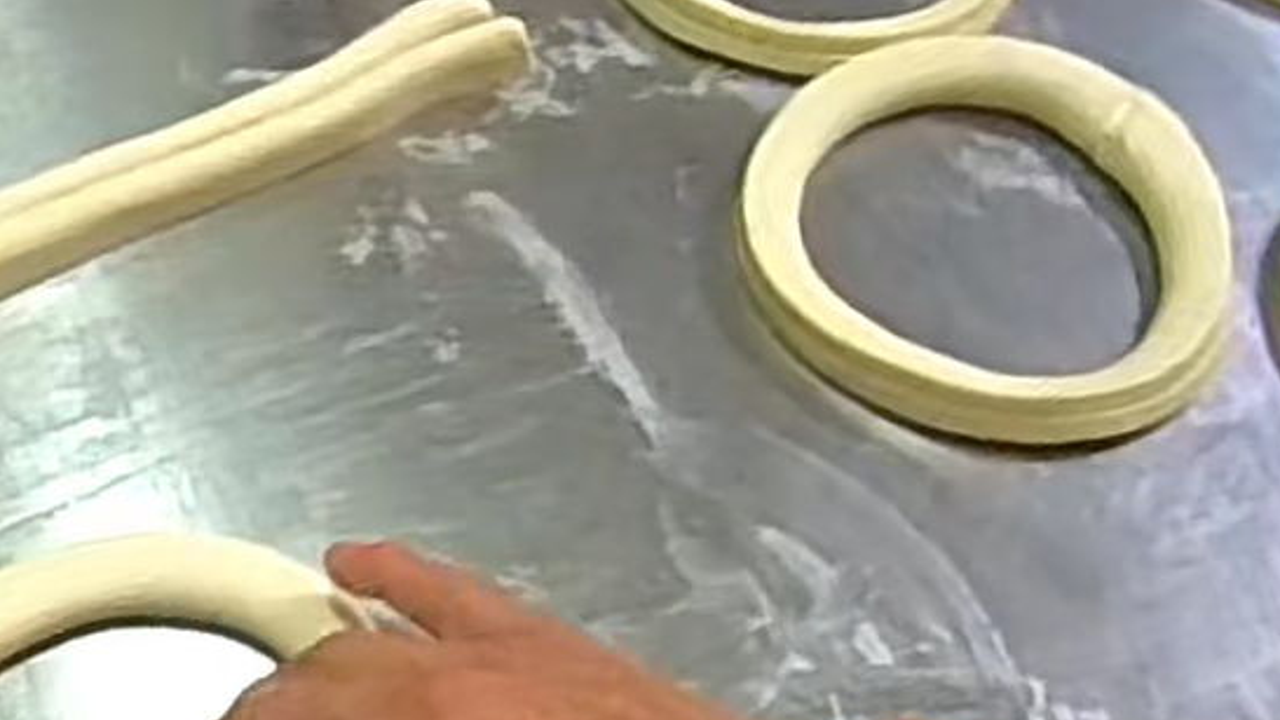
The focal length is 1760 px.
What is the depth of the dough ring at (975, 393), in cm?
54.4
